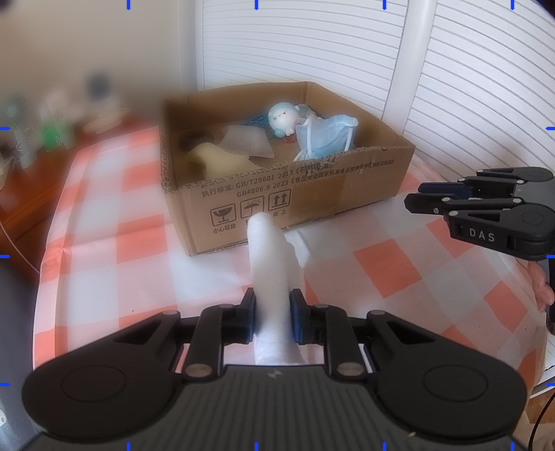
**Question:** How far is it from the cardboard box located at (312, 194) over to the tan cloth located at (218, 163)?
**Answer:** 96 millimetres.

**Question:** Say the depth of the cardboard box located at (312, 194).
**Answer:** 227 millimetres.

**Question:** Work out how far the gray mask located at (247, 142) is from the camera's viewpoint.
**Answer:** 299 millimetres.

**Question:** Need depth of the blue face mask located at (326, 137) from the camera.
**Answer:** 236 millimetres.

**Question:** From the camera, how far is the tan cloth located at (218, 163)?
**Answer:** 243 millimetres.

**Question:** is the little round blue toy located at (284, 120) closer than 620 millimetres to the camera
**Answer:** Yes.

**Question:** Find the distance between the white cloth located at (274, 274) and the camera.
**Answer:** 141 millimetres.

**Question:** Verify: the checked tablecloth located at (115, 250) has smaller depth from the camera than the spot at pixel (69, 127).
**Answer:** Yes.

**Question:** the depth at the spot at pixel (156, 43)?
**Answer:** 664 millimetres.

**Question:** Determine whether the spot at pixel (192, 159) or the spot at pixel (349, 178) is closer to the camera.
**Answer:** The spot at pixel (349, 178).

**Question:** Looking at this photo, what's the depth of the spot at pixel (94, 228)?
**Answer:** 238 millimetres.

